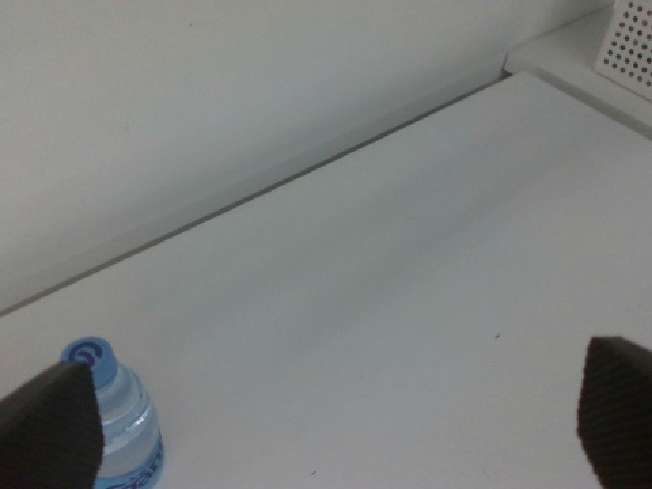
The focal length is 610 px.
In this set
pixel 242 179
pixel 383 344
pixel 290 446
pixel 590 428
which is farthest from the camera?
pixel 242 179

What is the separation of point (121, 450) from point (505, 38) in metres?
0.821

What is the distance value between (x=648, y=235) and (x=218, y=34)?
1.761ft

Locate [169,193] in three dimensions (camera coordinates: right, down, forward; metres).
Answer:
(-0.185, -0.060, 0.722)

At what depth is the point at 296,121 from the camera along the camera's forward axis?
0.779 metres

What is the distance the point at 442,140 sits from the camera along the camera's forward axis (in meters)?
0.817

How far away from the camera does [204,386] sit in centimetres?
56.9

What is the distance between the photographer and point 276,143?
0.781 metres

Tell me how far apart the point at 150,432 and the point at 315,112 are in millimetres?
475

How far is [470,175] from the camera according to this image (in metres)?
0.771

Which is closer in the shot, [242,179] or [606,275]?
[606,275]

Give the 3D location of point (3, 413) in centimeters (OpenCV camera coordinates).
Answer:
(-5.0, 2.6, 9.5)

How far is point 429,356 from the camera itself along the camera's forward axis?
59.8 centimetres

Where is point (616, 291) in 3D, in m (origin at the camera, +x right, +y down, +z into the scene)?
(0.309, 0.050, 0.665)

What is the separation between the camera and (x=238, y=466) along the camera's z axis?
515mm

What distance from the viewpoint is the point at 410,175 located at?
0.771 metres

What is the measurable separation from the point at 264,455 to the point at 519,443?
0.731 ft

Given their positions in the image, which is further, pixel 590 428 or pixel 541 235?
pixel 541 235

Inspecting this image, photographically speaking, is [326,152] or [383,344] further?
[326,152]

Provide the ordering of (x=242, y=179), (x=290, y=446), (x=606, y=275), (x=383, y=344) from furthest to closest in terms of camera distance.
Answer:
(x=242, y=179) → (x=606, y=275) → (x=383, y=344) → (x=290, y=446)

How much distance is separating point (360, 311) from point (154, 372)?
211 millimetres

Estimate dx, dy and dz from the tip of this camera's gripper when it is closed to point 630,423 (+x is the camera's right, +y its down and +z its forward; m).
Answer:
(0.049, -0.001, -0.016)

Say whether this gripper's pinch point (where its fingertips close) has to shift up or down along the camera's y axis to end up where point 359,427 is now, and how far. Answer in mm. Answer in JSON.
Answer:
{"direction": "down", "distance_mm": 131}

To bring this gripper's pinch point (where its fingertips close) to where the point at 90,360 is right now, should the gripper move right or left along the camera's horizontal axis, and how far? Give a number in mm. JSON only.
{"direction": "left", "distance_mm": 147}

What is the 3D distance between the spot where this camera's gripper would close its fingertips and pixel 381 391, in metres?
0.467

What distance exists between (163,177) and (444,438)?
0.412 metres

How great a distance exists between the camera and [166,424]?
53.8 centimetres
